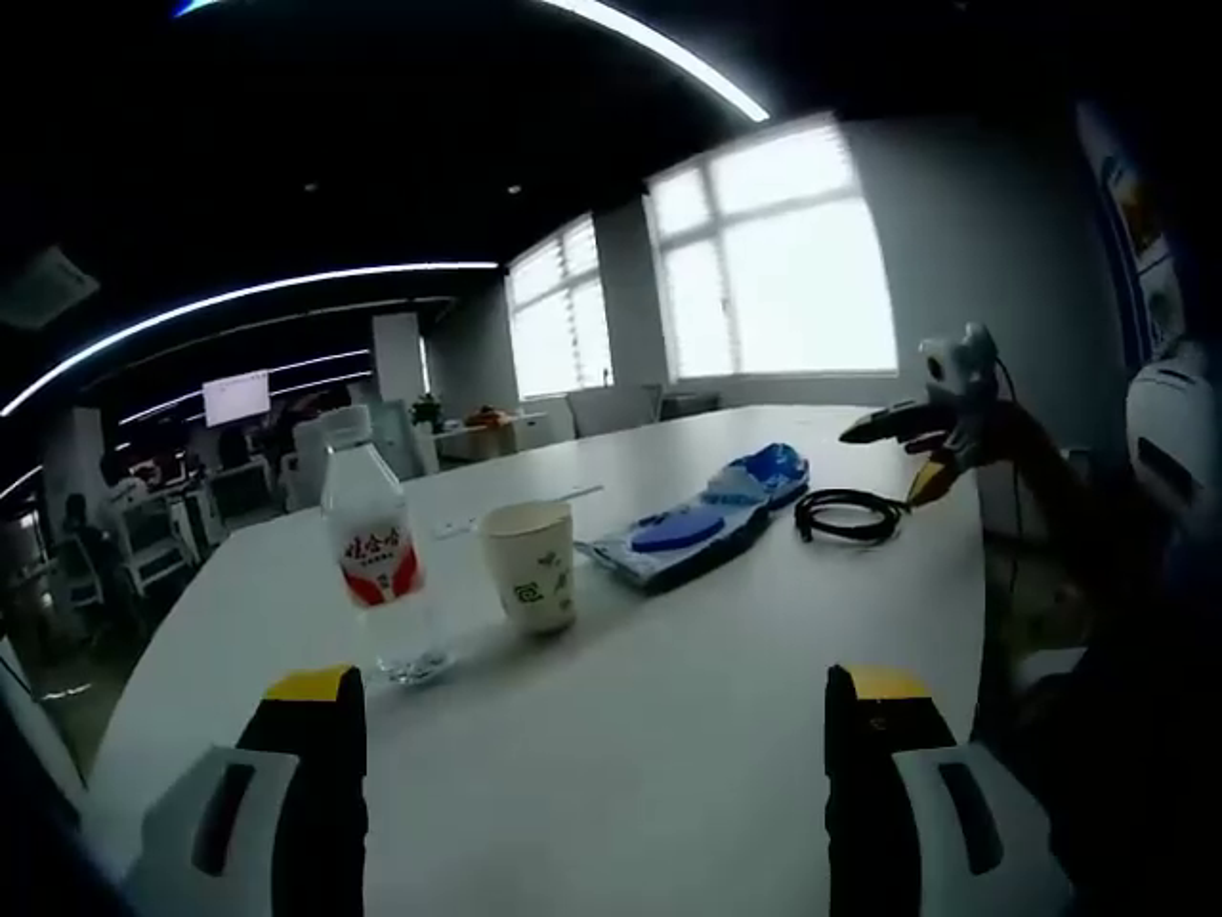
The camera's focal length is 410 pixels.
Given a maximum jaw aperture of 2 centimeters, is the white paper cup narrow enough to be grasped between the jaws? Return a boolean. false
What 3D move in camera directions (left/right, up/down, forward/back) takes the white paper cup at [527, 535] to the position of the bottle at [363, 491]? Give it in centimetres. 7.9 to the left; 2.7 up; 5.4 back
